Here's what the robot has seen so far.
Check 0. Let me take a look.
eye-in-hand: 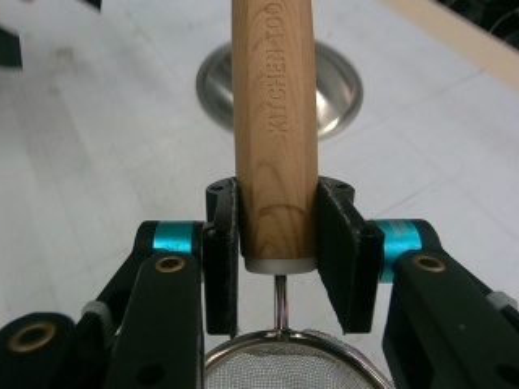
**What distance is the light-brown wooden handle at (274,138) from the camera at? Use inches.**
About 4 in.

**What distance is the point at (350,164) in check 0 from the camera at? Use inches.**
About 11 in.

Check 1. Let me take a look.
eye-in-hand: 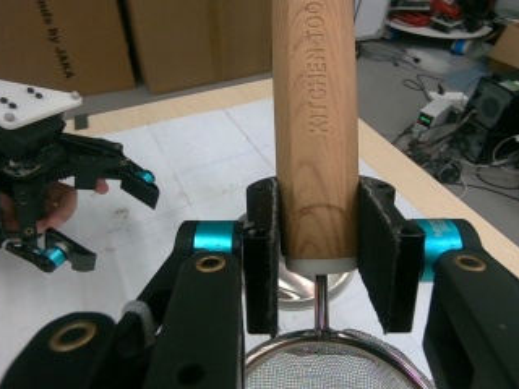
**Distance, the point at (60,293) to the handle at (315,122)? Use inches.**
About 14 in.

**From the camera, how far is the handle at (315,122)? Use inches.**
About 4 in.

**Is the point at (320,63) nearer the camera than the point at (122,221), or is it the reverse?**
The point at (320,63).

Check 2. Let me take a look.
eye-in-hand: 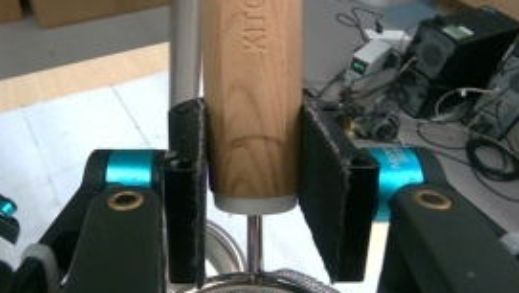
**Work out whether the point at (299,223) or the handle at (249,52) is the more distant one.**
The point at (299,223).

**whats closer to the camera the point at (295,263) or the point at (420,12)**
The point at (295,263).

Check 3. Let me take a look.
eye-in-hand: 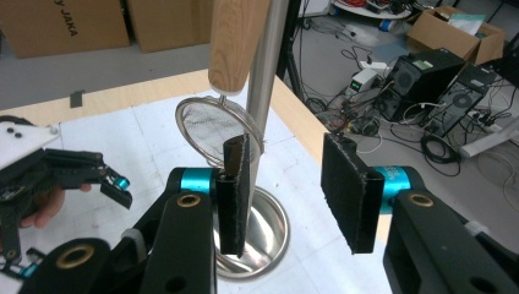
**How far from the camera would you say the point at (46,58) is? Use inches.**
About 63 in.

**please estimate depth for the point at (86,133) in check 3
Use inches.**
About 18 in.

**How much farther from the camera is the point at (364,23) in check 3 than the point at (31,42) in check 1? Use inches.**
40 in.

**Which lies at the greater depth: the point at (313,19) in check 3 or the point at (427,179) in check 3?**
The point at (313,19) in check 3.

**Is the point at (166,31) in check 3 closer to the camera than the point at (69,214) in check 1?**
No.

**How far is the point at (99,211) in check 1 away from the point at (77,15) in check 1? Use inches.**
About 61 in.

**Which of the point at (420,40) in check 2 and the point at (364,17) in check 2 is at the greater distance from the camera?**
The point at (364,17) in check 2.

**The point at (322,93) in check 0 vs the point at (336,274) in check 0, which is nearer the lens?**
The point at (336,274) in check 0.

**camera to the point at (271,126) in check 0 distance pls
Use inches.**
About 4 in.

